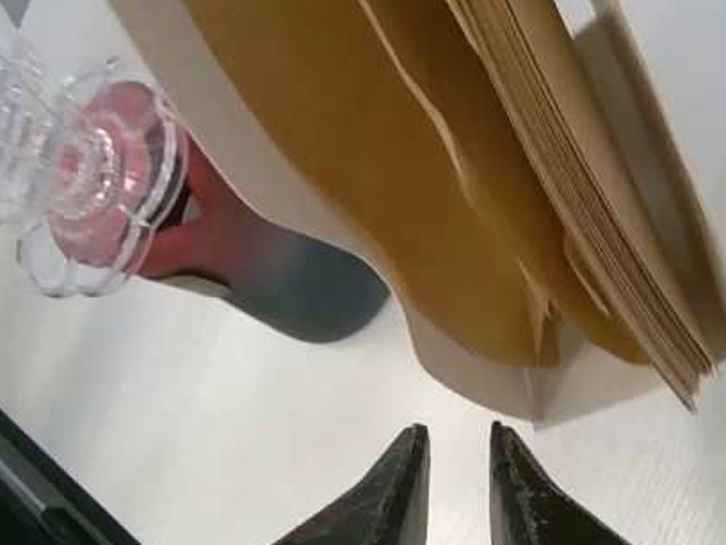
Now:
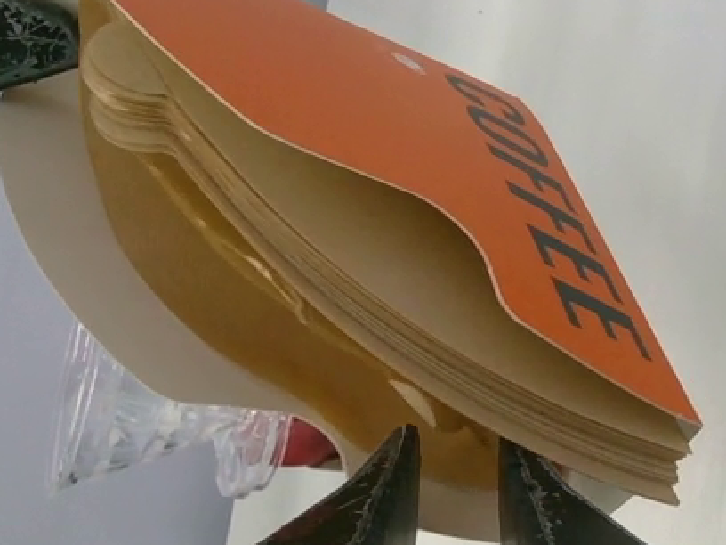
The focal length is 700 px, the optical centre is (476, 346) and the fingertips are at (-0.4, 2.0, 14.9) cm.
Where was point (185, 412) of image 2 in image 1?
[28, 189]
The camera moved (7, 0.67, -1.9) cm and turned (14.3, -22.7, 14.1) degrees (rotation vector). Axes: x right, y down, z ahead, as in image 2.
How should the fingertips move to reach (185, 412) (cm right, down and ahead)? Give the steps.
Match in image 1: (28, 189)
Lens distortion: small
Without the rotation = (28, 189) rotated by (-14.3, 22.7, -14.1) degrees = (354, 441)
Shift in x = 354 - 185 = 169 px
Pixels from centre = 354 - 476 = -122 px
Depth = (focal length * move right - pixels from centre * move ahead) / shift = (700 * 7 - (-122) * (-1.9)) / 169 = (4900 - 231.8) / 169 = 4668.2 / 169 = 27.6 cm
Right of the camera = (x - centre x) * depth / focal length = (185 - 476) * 27.6 / 700 = -11.5 cm
Down from the camera = (y - centre y) * depth / focal length = (412 - 346) * 27.6 / 700 = 2.6 cm
From the fingertips = (right, down, depth) - fingertips = (-11.5, 2.6, 27.6) - (-0.4, 2.0, 14.9) = (-11.1, 0.6, 12.7) cm
Is that point where the fingertips would close? no
